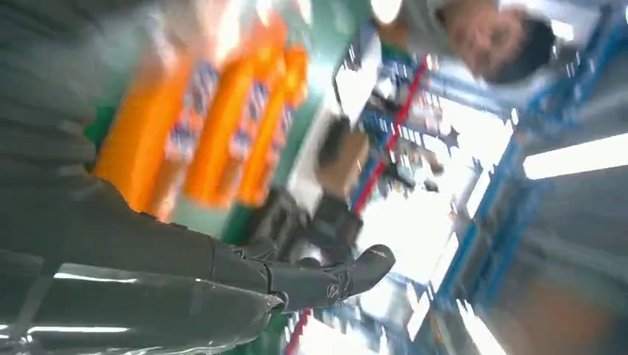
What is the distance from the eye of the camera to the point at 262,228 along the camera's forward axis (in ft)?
2.41

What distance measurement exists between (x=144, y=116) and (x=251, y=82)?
144 mm

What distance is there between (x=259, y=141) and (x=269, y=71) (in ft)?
0.39

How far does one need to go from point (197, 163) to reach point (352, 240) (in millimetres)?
1426

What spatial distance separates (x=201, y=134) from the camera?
0.39 meters

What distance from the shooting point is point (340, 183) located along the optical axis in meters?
1.12

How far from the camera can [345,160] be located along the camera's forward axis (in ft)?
3.61

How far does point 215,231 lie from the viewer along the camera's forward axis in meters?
0.61

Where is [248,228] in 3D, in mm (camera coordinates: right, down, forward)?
(-143, 108, 705)

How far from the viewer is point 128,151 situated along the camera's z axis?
0.29m

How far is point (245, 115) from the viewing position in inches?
15.96

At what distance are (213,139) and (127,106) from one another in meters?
0.11

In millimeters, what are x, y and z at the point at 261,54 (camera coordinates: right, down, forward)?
(-65, -156, 395)

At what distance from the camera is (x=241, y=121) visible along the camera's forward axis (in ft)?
1.32

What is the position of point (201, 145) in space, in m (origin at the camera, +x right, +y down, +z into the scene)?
(-0.138, -0.043, 0.391)

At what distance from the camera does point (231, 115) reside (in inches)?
15.43
